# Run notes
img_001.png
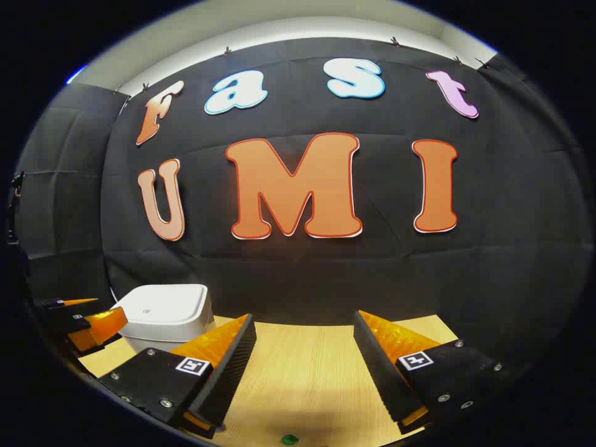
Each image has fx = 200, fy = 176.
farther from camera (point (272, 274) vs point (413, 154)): point (272, 274)
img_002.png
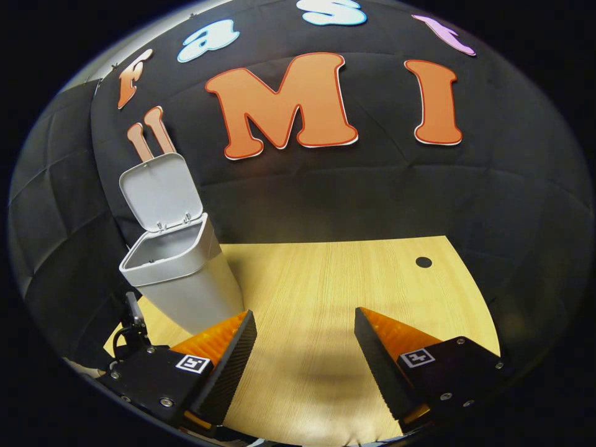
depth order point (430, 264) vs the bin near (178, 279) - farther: point (430, 264)
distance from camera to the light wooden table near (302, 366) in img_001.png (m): 0.444
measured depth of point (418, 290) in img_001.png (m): 0.554
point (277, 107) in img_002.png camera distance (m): 0.403
